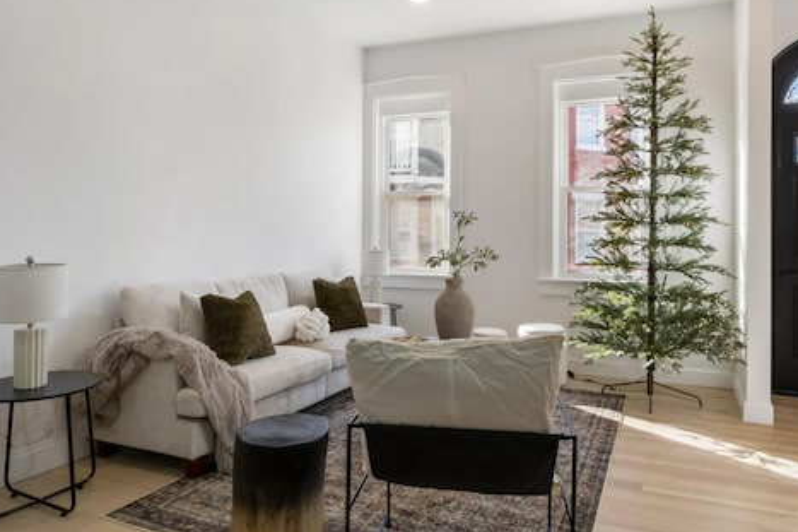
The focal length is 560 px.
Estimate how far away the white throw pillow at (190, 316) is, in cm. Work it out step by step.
Opposite edges: (192, 293), (192, 338)
Actual size ≈ 27.1 cm
Size in the image = 338 − 293 = 45 px
Distance = focal length × actual size / size in the image = 560 × 27.1 / 45 = 337.2 cm
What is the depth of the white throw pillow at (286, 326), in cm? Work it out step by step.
Opposite edges: (265, 322), (310, 309)
Actual size ≈ 33.4 cm
Size in the image = √((310 − 265)² + (322 − 309)²) = 47 px
Distance = focal length × actual size / size in the image = 560 × 33.4 / 47 = 398.0 cm
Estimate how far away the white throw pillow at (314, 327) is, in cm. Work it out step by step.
Opposite edges: (294, 326), (330, 326)
Actual size ≈ 26.0 cm
Size in the image = 330 − 294 = 36 px
Distance = focal length × actual size / size in the image = 560 × 26.0 / 36 = 404.4 cm
